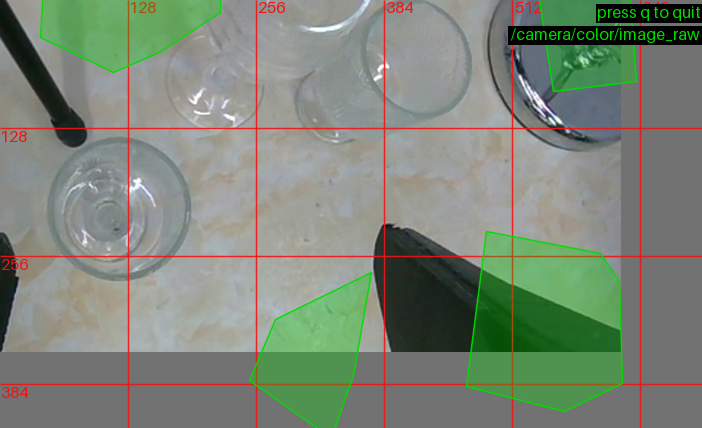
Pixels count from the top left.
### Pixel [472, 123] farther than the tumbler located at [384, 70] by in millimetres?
149 millimetres.

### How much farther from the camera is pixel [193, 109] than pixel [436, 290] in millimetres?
302 millimetres.

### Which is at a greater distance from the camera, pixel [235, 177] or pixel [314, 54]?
Pixel [235, 177].

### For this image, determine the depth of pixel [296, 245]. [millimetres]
434 millimetres.

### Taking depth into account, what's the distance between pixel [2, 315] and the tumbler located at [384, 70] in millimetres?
259 millimetres.

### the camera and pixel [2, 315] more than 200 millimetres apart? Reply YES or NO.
NO.

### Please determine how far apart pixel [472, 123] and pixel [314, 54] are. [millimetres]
249 millimetres.

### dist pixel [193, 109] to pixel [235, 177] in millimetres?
54 millimetres.

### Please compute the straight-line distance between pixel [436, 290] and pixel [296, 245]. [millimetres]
320 millimetres.

